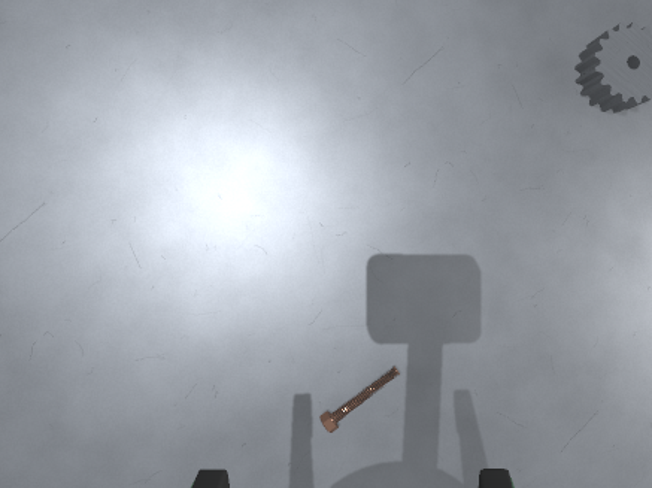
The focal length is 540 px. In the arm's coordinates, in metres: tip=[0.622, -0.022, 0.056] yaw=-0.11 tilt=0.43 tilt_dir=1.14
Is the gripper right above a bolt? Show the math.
Bolt: at (355, 402)
Spot straight below the gripper: (336, 368)
Gap right in the picture ~ 0.008 m
Gap up in the picture ~ -0.013 m
Picture right, in the arm's axes = (cos(yaw), sin(yaw)) = (cos(-0.11), sin(-0.11)) = (0.994, -0.110)
Picture up, in the arm's axes = (-sin(yaw), cos(yaw)) = (0.110, 0.994)
Move = gap right * picture right + gap up * picture up = 0.008 * (0.994, -0.110) + (-0.013) * (0.110, 0.994) = (0.007, -0.014) m
New position = tip + move = (0.622, -0.022) + (0.007, -0.014) = (0.629, -0.036) m
Length of the move = sqrt(0.007**2 + (-0.014)**2) = 0.016 m
Lined up (within 0.02 m)? 0.016 < 0.02, so yes
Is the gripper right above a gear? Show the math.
Gear: at (622, 67)
Spot straight below the gripper: (336, 368)
Gap right in the picture ~ 0.126 m
Gap up in the picture ~ 0.134 m
Picture right, in the arm's axes = (cos(yaw), sin(yaw)) = (cos(-0.11), sin(-0.11)) = (0.994, -0.110)
Picture up, in the arm's axes = (-sin(yaw), cos(yaw)) = (0.110, 0.994)
Move = gap right * picture right + gap up * picture up = 0.126 * (0.994, -0.110) + 0.134 * (0.110, 0.994) = (0.140, 0.119) m
New position = tip + move = (0.622, -0.022) + (0.140, 0.119) = (0.762, 0.097) m
Length of the move = sqrt(0.140**2 + 0.119**2) = 0.184 m
Lined up (within 0.02 m)? 0.184 >= 0.02, so no
